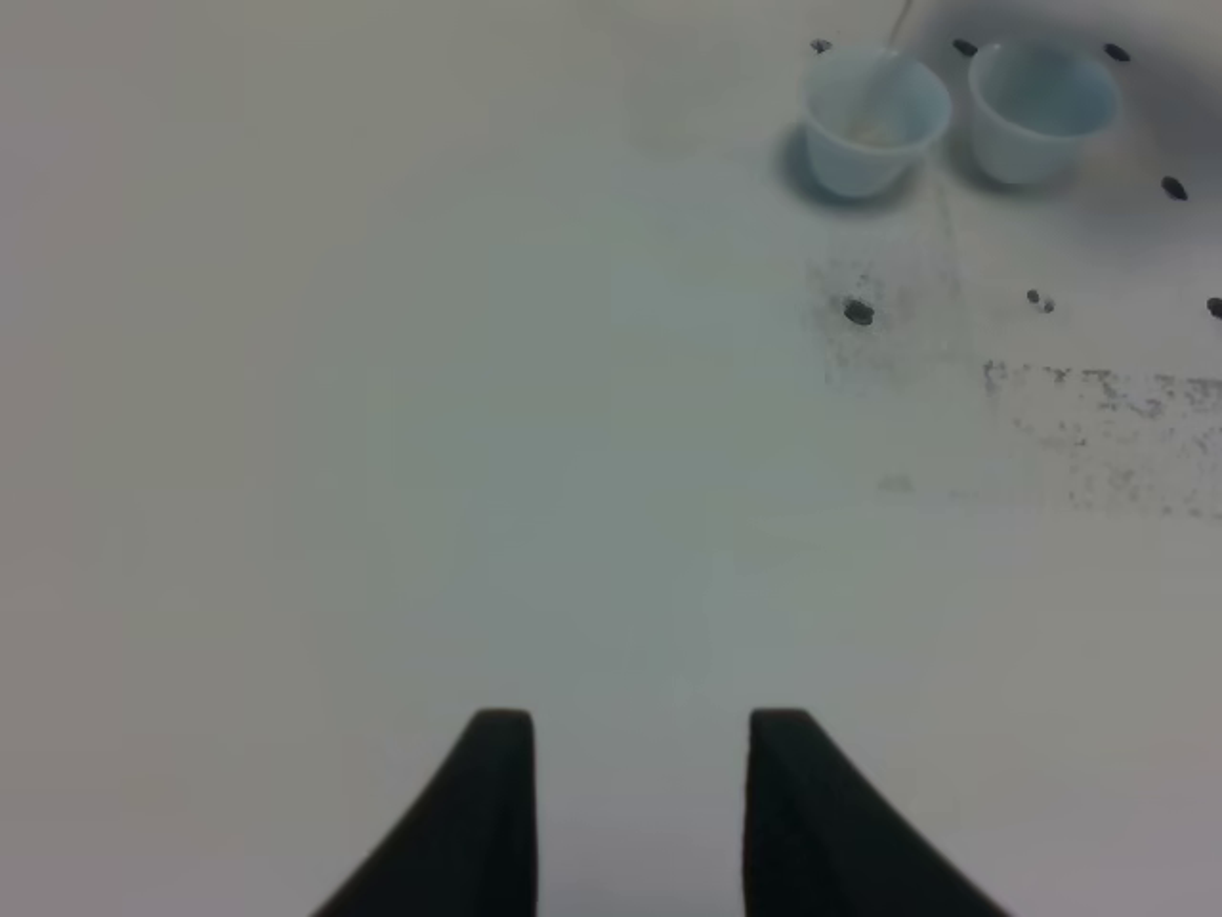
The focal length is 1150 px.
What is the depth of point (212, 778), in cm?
33.7
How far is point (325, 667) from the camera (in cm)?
35.7
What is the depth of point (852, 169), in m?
0.444
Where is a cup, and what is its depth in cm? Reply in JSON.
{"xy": [1041, 96], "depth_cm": 47.4}
